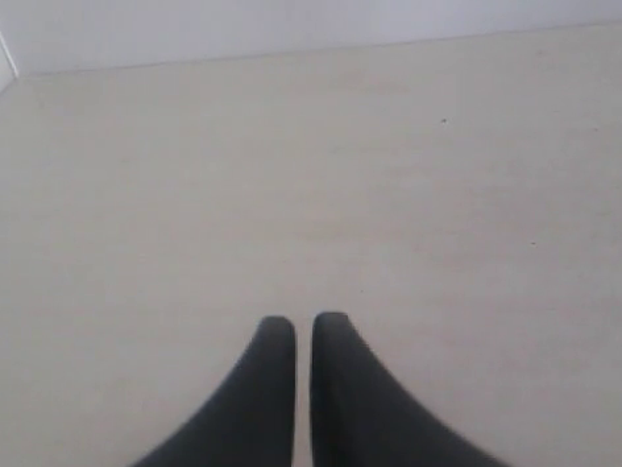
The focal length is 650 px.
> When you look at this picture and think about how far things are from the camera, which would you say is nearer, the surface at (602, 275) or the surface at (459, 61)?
the surface at (602, 275)
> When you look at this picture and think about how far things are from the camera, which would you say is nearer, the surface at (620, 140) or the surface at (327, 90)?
the surface at (620, 140)
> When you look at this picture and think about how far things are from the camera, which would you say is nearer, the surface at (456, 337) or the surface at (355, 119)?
the surface at (456, 337)
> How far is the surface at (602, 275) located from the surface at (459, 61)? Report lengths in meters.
0.278 m
